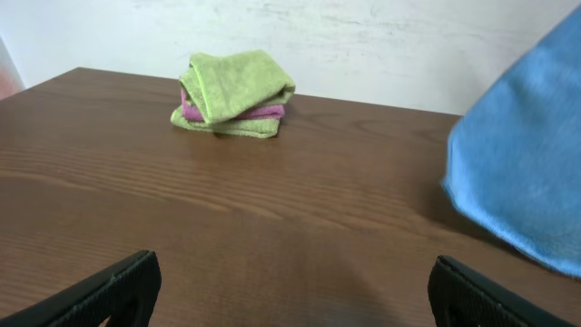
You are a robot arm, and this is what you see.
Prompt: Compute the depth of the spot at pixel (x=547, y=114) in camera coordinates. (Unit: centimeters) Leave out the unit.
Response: 24

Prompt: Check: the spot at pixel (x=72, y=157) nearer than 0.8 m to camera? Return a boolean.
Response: true

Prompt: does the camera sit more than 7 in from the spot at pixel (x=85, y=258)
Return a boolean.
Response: true

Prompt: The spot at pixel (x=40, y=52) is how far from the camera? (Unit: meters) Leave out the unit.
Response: 0.68

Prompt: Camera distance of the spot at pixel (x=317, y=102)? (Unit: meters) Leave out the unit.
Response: 0.60

